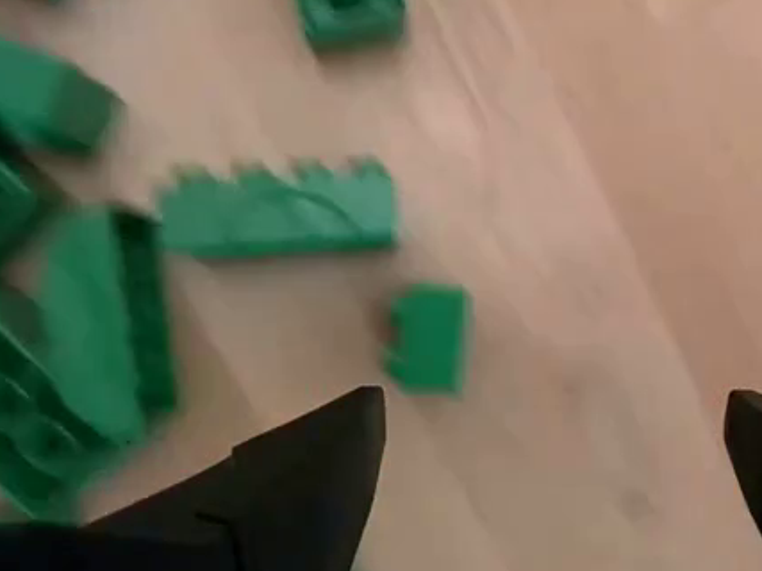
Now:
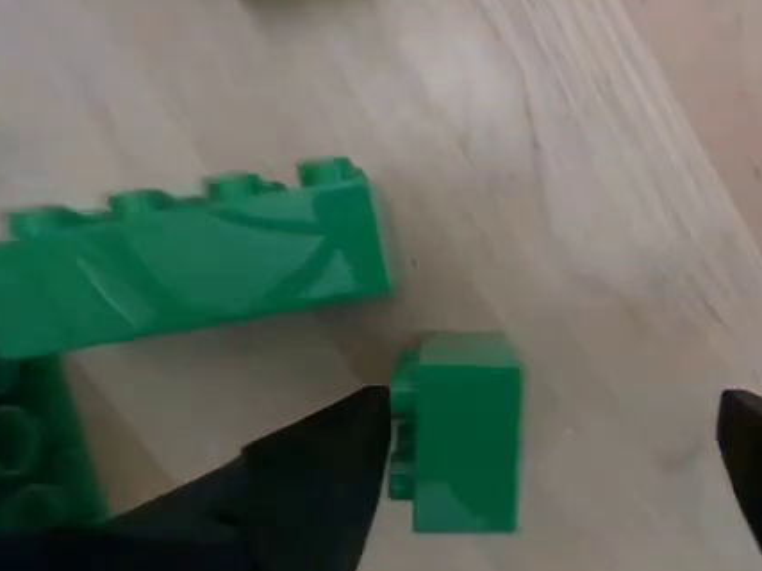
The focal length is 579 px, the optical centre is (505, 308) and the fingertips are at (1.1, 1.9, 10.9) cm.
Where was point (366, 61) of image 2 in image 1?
[388, 107]
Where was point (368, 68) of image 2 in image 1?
[388, 112]
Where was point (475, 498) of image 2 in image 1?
[433, 367]
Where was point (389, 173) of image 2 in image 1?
[400, 179]
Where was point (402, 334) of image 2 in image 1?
[394, 285]
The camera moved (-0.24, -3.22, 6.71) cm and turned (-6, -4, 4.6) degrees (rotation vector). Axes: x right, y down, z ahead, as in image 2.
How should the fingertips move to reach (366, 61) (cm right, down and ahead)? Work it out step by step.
Same point in image 1: (388, 107)
Lens distortion: small
With the camera's turn undone = (388, 107) rotated by (6, 4, -4.6) degrees = (407, 48)
Disparity in x = 407 − 366 = 41 px
Pixels from centre = 407 − 505 = -98 px
Depth = (focal length × move right − pixels from centre × move ahead) ÷ disparity = (579 × (-0.24) − (-98) × 6.71) ÷ 41 = (-138.96 − (-657.58)) ÷ 41 = 518.62 ÷ 41 = 12.6 cm
Right of the camera = (x − centre x) × depth ÷ focal length = (366 − 505) × 12.6 ÷ 579 = -3.0 cm
Down from the camera = (y − centre y) × depth ÷ focal length = (61 − 308) × 12.6 ÷ 579 = -5.4 cm
Offset = (right, down, depth) − fingertips = (-3.0, -5.4, 12.6) − (1.1, 1.9, 10.9) = (-4.1, -7.3, 1.7) cm
Would closing now pinch that exact spot? no
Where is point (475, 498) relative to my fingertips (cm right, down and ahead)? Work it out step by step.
Same point in image 1: (433, 367)
Lens distortion: small
With the camera's turn undone = (433, 367) rotated by (6, 4, -4.6) degrees = (477, 310)
Disparity in y = 310 − 498 = -188 px
Pixels from centre = 310 − 308 = 2 px
Depth = (focal length × move down − pixels from centre × move ahead) ÷ disparity = (579 × (-3.22) − 2 × 6.71) ÷ (-188) = (-1864.38 − 13.42) ÷ (-188) = -1877.8 ÷ (-188) = 10.0 cm
Right of the camera = (x − centre x) × depth ÷ focal length = (475 − 505) × 10.0 ÷ 579 = -0.5 cm
Down from the camera = (y − centre y) × depth ÷ focal length = (498 − 308) × 10.0 ÷ 579 = 3.3 cm
Offset = (right, down, depth) − fingertips = (-0.5, 3.3, 10.0) − (1.1, 1.9, 10.9) = (-1.6, 1.4, -0.9) cm
Would closing now pinch that exact spot? maybe
